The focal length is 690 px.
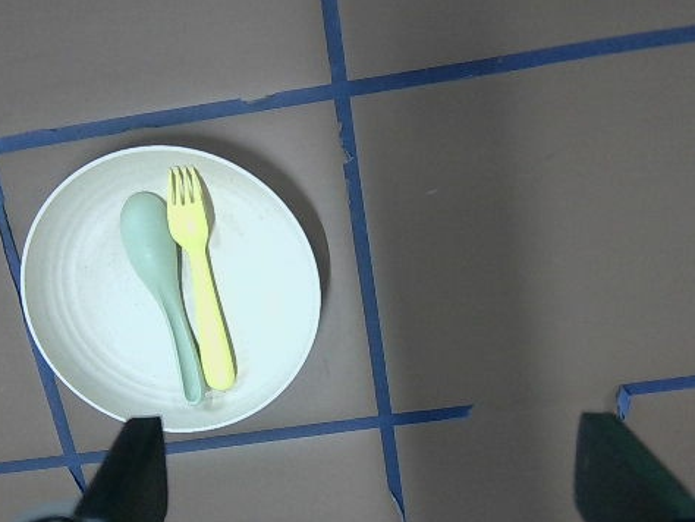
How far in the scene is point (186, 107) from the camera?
433mm

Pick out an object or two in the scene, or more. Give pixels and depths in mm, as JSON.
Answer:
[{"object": "plate", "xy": [264, 283], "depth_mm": 465}]

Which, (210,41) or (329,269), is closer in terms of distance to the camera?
(210,41)

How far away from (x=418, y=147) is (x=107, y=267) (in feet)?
0.731

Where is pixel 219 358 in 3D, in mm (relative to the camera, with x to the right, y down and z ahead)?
(-88, 67, 465)

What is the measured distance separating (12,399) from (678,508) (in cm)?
48.6

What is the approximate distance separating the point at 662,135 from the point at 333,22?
218 mm

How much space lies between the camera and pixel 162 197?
0.449m

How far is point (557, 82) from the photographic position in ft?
1.412

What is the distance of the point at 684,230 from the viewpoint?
45.8 centimetres

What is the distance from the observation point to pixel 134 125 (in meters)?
0.436

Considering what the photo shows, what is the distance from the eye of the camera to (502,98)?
43.3cm

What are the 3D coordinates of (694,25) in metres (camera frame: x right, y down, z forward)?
(0.209, -0.142, 0.422)

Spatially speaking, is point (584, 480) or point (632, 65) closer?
point (584, 480)

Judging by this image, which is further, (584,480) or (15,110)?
(15,110)

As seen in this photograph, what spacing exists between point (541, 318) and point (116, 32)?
1.095ft

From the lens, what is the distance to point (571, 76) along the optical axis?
0.429 metres

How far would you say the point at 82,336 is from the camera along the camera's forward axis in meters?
0.466
